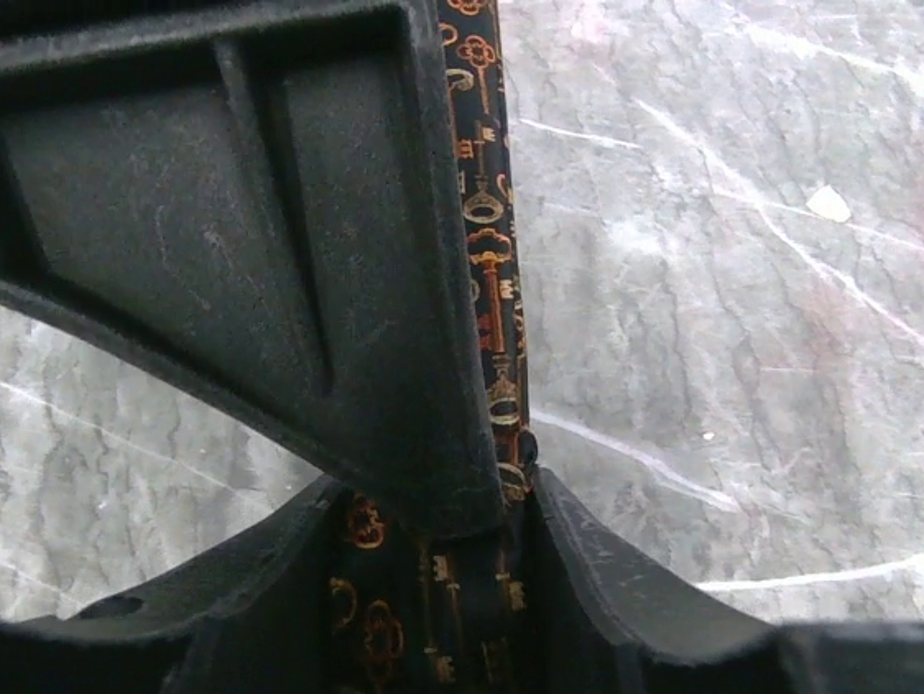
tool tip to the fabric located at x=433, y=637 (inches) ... 1.7
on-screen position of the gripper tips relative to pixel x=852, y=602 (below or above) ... above
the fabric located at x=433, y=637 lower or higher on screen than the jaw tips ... lower
